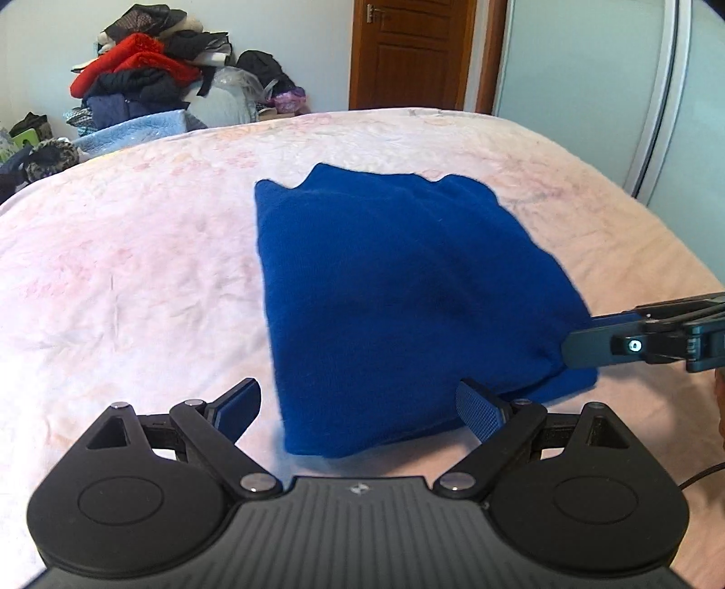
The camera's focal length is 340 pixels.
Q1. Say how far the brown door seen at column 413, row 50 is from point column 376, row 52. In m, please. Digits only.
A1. 0.260

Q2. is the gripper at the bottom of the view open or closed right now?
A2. it's open, with a wide gap between its two fingers.

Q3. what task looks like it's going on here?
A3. folding a blue garment

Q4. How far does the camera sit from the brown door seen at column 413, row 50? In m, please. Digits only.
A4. 1.812

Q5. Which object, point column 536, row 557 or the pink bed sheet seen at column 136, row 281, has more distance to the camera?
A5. pink bed sheet seen at column 136, row 281

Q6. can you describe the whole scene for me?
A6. a blue piece of cloth is lying on a pale pink sheet, with a black gripper in front and another gripper reaching in from the right. a pile of clothes sits at the back left. there's a brown door and some frosted panels in the background.

